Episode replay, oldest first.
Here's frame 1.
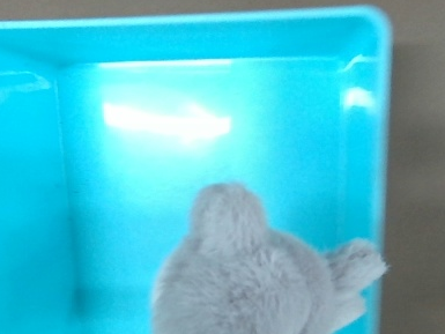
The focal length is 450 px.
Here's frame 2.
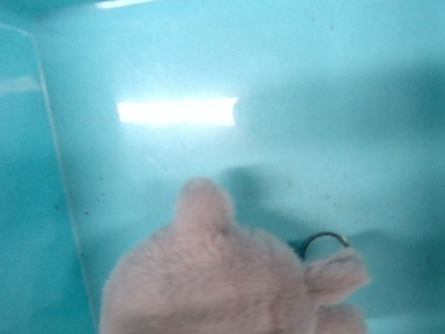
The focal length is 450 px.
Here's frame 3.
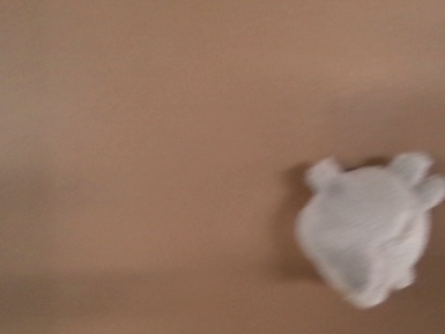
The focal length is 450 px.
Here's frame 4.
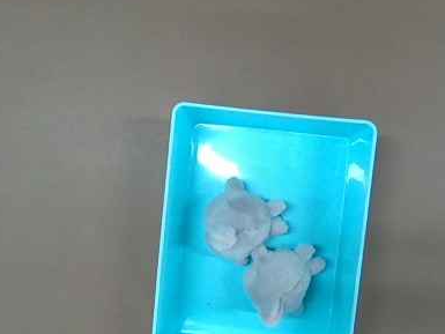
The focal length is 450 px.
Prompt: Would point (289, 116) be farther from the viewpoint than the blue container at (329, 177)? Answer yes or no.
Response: No.

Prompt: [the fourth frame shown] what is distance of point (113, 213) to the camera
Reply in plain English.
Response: It's roughly 0.643 metres from the lens.

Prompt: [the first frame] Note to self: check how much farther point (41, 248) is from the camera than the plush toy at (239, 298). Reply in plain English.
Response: Roughly 0.210 metres farther from the camera.

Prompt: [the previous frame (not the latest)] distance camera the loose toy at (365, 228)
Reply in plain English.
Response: Around 0.288 metres.

